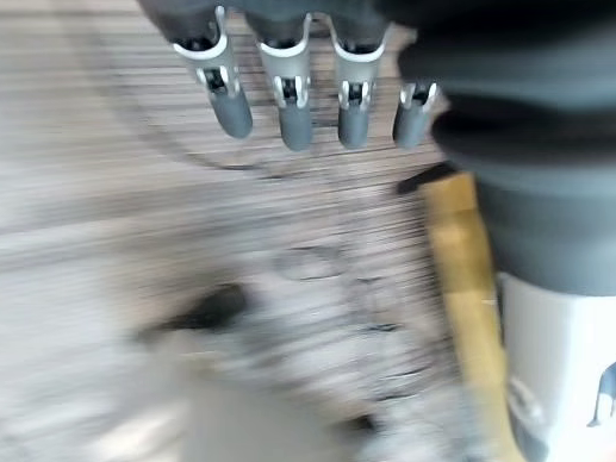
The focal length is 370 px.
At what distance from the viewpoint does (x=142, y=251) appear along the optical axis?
1.916 feet

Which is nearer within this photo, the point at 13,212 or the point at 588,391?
the point at 588,391

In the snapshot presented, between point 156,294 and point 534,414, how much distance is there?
55.2 centimetres

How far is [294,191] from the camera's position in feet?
2.057

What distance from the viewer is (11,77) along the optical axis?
1.837 feet

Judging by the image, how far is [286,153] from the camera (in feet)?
2.054

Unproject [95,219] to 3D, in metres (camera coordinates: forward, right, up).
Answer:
(0.575, -0.310, 0.014)

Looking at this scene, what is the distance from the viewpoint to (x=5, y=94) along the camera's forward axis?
558mm

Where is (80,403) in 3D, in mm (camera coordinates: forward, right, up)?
(564, -343, -261)

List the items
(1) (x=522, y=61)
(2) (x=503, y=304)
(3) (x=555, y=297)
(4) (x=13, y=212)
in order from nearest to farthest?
(1) (x=522, y=61) → (3) (x=555, y=297) → (2) (x=503, y=304) → (4) (x=13, y=212)

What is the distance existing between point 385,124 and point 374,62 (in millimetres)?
559

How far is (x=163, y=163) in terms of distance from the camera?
0.592 metres

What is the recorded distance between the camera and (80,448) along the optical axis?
0.562 m

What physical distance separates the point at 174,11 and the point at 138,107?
55.5 cm

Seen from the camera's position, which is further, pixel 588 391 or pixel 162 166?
pixel 162 166

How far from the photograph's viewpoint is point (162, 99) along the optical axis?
59.3 cm

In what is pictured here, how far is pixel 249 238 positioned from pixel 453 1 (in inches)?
22.19

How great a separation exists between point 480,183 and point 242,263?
545mm

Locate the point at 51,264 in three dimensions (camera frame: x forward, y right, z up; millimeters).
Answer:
(564, -369, -52)

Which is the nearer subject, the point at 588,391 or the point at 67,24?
the point at 588,391

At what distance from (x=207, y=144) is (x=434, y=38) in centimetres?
57.0

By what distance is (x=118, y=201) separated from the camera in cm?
58.0

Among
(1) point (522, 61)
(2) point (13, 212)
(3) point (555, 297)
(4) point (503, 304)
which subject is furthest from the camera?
(2) point (13, 212)
